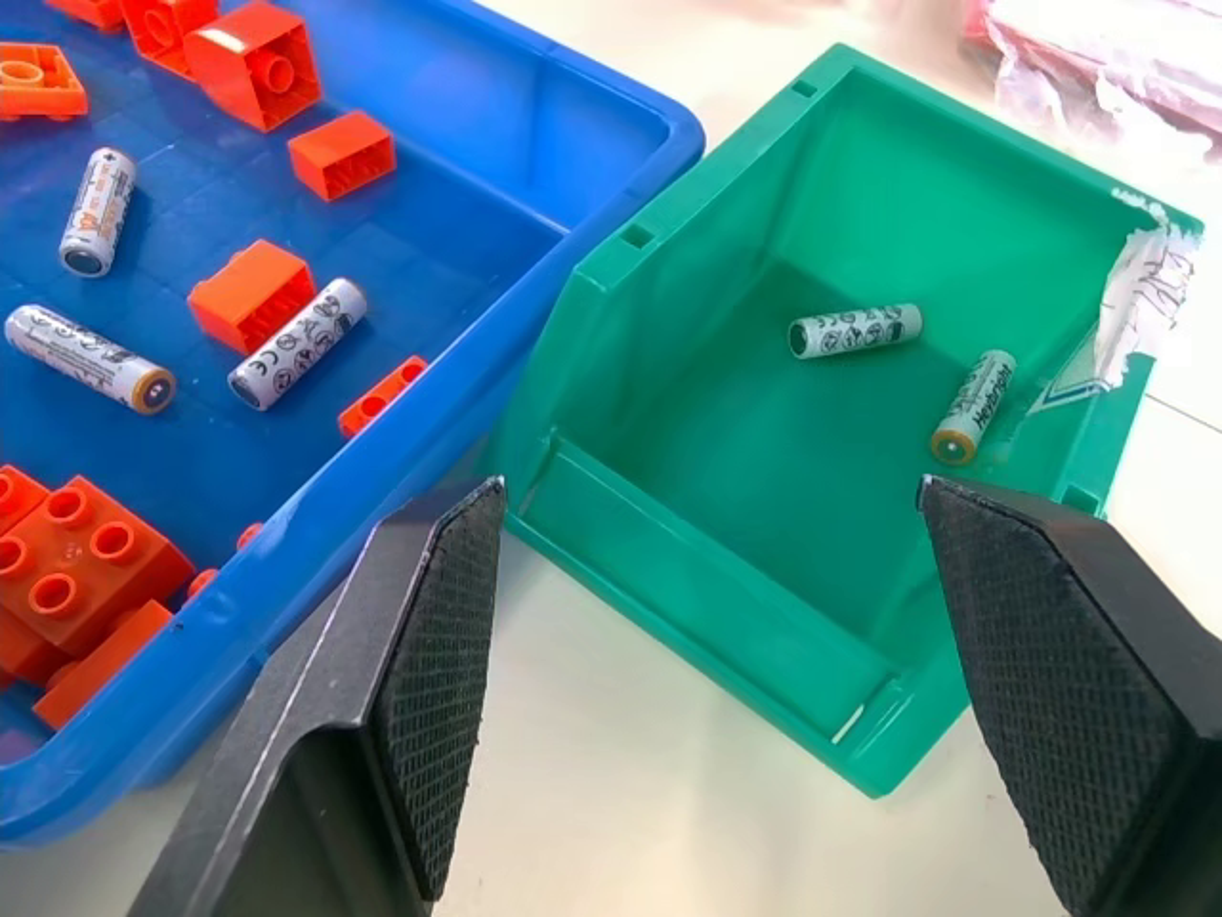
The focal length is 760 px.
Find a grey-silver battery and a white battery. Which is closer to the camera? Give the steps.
Grey-silver battery: at (842, 333), depth ≈ 26.6 cm
White battery: at (312, 333), depth ≈ 23.3 cm
Comparison: 23.3 < 26.6
Closer to the camera: white battery
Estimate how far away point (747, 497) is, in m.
0.243
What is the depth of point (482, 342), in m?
0.183
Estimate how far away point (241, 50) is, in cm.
26.7
